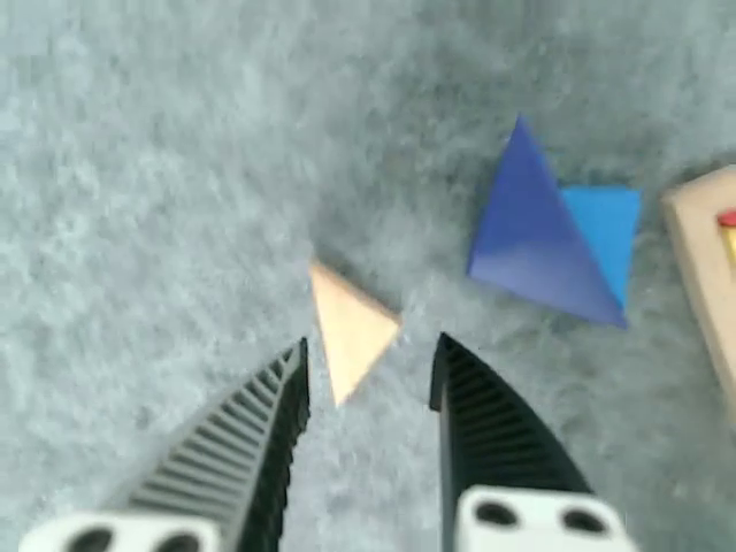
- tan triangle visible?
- yes
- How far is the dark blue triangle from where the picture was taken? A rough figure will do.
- 15 centimeters
